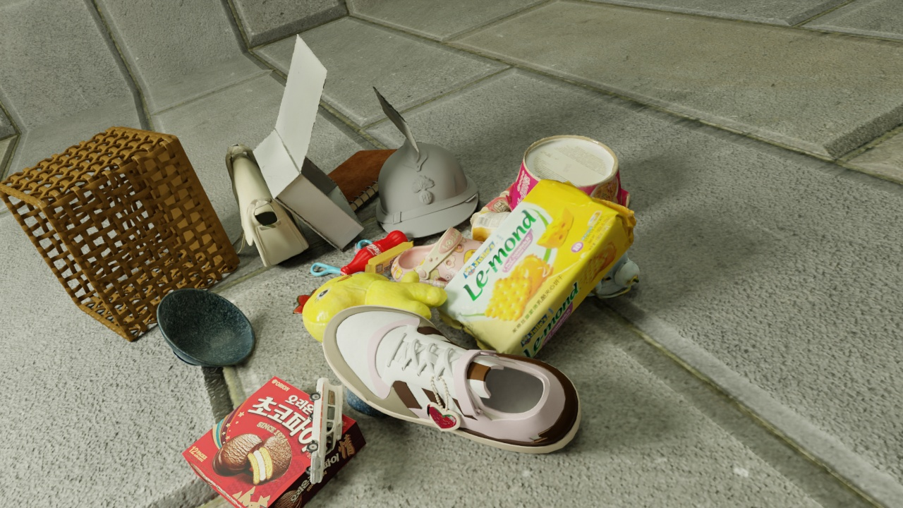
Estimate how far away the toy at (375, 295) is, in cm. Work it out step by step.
Edge pixels: (302, 320), (445, 290)
Real span across the view ≈ 18.5 cm
Span in pixels = √((445 - 302)² + (320 - 290)²) = 146 px
Focal length ≈ 650 px
Distance from the camera = focal length × real span / span in pixels = 650 × 18.5 / 146 = 82.4 cm
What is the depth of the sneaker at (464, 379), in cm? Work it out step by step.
Edge pixels: (323, 337), (577, 432)
Real span across the view ≈ 27.2 cm
Span in pixels = √((577 - 323)² + (432 - 337)²) = 271 px
Distance from the camera = focal length × real span / span in pixels = 650 × 27.2 / 271 = 65.2 cm
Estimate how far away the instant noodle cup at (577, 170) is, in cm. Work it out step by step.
Edge pixels: (508, 195), (628, 193)
Real span across the view ≈ 17.8 cm
Span in pixels = √((628 - 508)² + (195 - 193)²) = 120 px
Distance from the camera = focal length × real span / span in pixels = 650 × 17.8 / 120 = 96.4 cm
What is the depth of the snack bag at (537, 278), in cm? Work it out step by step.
Edge pixels: (613, 202), (481, 349)
Real span across the view ≈ 23.8 cm
Span in pixels = √((613 - 481)² + (349 - 202)²) = 198 px
Distance from the camera = focal length × real span / span in pixels = 650 × 23.8 / 198 = 78.1 cm
